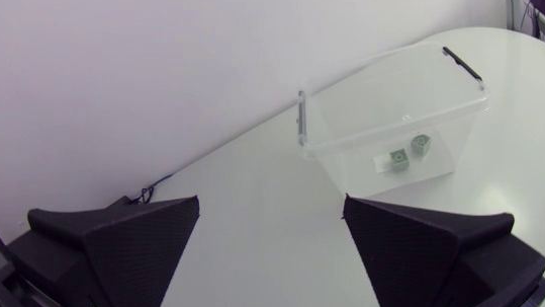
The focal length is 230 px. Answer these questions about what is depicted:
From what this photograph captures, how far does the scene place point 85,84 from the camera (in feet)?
1.489

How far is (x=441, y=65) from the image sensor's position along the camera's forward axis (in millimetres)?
295

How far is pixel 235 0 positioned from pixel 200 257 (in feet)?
1.960

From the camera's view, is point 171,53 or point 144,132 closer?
point 171,53

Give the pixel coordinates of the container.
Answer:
[362,130]

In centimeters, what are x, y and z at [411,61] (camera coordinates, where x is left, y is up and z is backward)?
(-25.1, 16.3, -33.5)

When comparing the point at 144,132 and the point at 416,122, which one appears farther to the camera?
the point at 144,132

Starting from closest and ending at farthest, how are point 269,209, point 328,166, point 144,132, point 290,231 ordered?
1. point 328,166
2. point 290,231
3. point 269,209
4. point 144,132

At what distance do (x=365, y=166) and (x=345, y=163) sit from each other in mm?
33

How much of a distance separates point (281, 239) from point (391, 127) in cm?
28.2

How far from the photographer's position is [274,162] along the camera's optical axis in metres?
0.552

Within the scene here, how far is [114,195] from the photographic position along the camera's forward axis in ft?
2.374

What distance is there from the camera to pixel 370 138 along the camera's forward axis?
0.250m

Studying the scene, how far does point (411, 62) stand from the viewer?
335 millimetres

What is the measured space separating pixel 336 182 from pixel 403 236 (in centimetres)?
29.9

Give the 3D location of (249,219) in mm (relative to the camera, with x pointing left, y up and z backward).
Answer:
(49, -140, -473)

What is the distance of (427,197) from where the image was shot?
325mm

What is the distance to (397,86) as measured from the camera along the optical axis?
37.2cm
